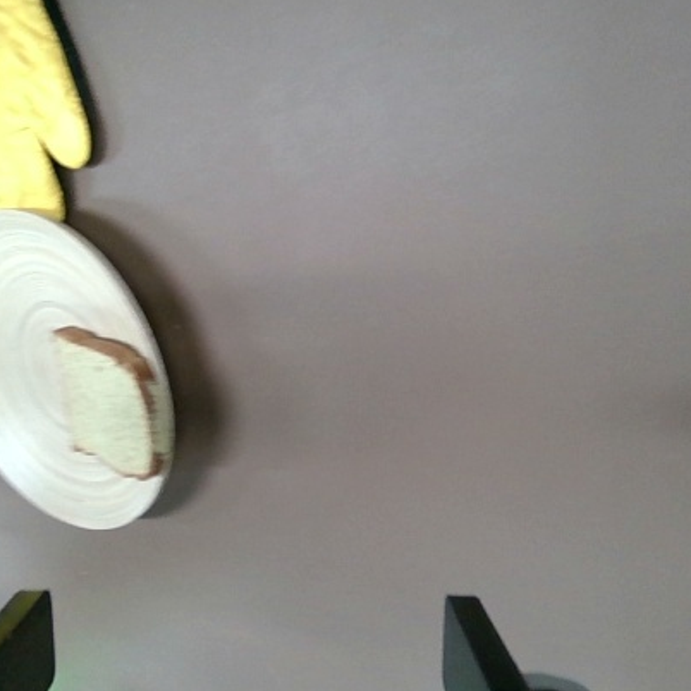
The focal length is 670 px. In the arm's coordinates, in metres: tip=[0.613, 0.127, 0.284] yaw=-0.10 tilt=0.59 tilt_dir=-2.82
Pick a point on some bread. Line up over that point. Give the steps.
Bread: at (109, 401)
Going straight down, the gripper lands at: (527, 326)
Gap right in the image ≈ -0.314 m
Gap up in the image ≈ -0.096 m
Image right, in the arm's axes = (cos(yaw), sin(yaw)) = (cos(-0.10), sin(-0.10)) = (0.995, -0.100)
Image up, in the arm's axes = (-sin(yaw), cos(yaw)) = (0.100, 0.995)
Move = gap right × image right + gap up × image up = -0.314 × (0.995, -0.100) + (-0.096) × (0.100, 0.995) = (-0.322, -0.064) m
New position = tip + move = (0.613, 0.127) + (-0.322, -0.064) = (0.291, 0.063) m
Length of the move = √((-0.322)² + (-0.064)²) = 0.328 m
Lined up before moving (within 0.02 m)? 0.328 ≥ 0.02, so no
